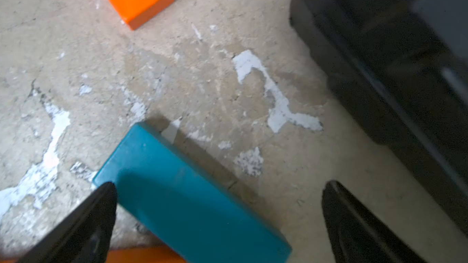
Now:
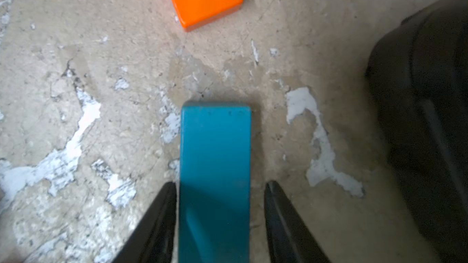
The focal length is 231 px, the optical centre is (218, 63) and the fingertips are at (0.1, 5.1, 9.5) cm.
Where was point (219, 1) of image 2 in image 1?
out of view
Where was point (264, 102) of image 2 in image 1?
[215, 71]
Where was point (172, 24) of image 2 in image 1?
[120, 27]
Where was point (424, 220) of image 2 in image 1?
[372, 128]
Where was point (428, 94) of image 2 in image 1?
[321, 11]
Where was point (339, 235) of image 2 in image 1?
[311, 168]
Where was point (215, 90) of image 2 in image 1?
[170, 72]
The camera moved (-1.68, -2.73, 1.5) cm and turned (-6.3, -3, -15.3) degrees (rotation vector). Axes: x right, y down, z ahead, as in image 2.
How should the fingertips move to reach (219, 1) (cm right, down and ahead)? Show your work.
Match in image 1: out of view, so can't triangulate
Estimated depth ≈ 9.8 cm
Right of the camera ≈ 0.0 cm
Down from the camera ≈ -2.4 cm
Offset = (right, down, depth) - fingertips = (0.0, -2.4, 9.8) - (0.1, 5.1, 9.5) = (-0.1, -7.5, 0.3) cm
Would the fingertips close on that exact spot? no
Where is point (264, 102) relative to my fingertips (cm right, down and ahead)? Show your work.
Match in image 1: (215, 71)
Lens distortion: small
Corrected for the turn = (215, 71) rotated by (6.3, 3, 15.3) degrees = (228, 46)
Shift in y = 46 - 102 = -56 px
Pixels from centre = 46 - 63 = -17 px
Depth = (focal length · move down - pixels from centre · move ahead) / shift = (231 · (-2.73) - (-17) · 1.5) / (-56) = (-630.63 - (-25.5)) / (-56) = -605.13 / (-56) = 10.8 cm
Right of the camera = (x - centre x) · depth / focal length = (264 - 218) · 10.8 / 231 = 2.2 cm
Down from the camera = (y - centre y) · depth / focal length = (102 - 63) · 10.8 / 231 = 1.8 cm
Offset = (right, down, depth) - fingertips = (2.2, 1.8, 10.8) - (0.1, 5.1, 9.5) = (2.1, -3.3, 1.3) cm
Would the fingertips close on that exact spot? no
